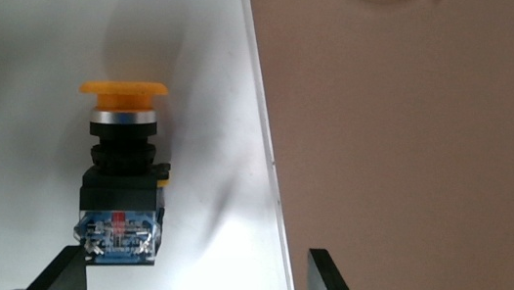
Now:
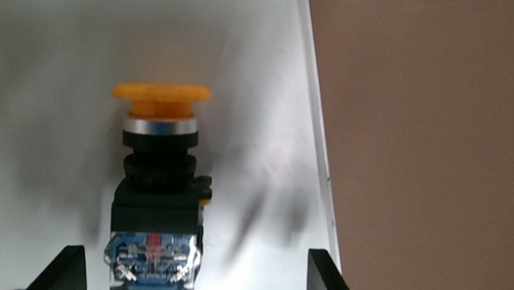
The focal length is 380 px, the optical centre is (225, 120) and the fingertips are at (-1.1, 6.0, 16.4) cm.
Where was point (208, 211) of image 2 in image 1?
[168, 194]
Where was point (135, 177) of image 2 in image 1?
[101, 162]
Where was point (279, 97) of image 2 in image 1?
[229, 93]
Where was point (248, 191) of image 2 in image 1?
[205, 177]
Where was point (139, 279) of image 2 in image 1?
[105, 253]
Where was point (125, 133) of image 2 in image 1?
[91, 124]
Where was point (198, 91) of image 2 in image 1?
[155, 86]
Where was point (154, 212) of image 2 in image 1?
[118, 191]
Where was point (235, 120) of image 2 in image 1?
[191, 114]
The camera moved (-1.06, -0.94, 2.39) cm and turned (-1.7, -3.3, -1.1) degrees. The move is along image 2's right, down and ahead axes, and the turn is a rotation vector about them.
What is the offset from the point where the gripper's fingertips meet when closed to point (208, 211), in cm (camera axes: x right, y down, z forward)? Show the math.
Same point in image 1: (168, 194)
Lens distortion: small
Without the rotation = (168, 194) rotated by (1.7, 3.3, 1.1) degrees = (189, 181)
Parallax in y = 181 - 211 = -30 px
Pixels from centre = 181 - 120 = 61 px
Depth = (focal length × move down - pixels from centre × move ahead) / parallax = (380 × (-0.94) - 61 × 2.39) / (-30) = (-357.2 - 145.79) / (-30) = -502.99 / (-30) = 16.8 cm
Right of the camera = (x - centre x) × depth / focal length = (208 - 225) × 16.8 / 380 = -0.8 cm
Down from the camera = (y - centre y) × depth / focal length = (211 - 120) × 16.8 / 380 = 4.0 cm
From the fingertips = (right, down, depth) - fingertips = (-0.8, 4.0, 16.8) - (-1.1, 6.0, 16.4) = (0.3, -2.0, 0.4) cm
Between the fingers? no
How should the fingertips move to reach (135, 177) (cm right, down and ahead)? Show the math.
Same point in image 1: (101, 162)
Lens distortion: small
Without the rotation = (101, 162) rotated by (1.7, 3.3, 1.1) degrees = (124, 148)
Parallax in y = 148 - 177 = -29 px
Pixels from centre = 148 - 120 = 28 px
Depth = (focal length × move down - pixels from centre × move ahead) / parallax = (380 × (-0.94) - 28 × 2.39) / (-29) = (-357.2 - 66.92) / (-29) = -424.12 / (-29) = 14.6 cm
Right of the camera = (x - centre x) × depth / focal length = (135 - 225) × 14.6 / 380 = -3.5 cm
Down from the camera = (y - centre y) × depth / focal length = (177 - 120) × 14.6 / 380 = 2.2 cm
From the fingertips = (right, down, depth) - fingertips = (-3.5, 2.2, 14.6) - (-1.1, 6.0, 16.4) = (-2.4, -3.8, -1.8) cm
Between the fingers? no
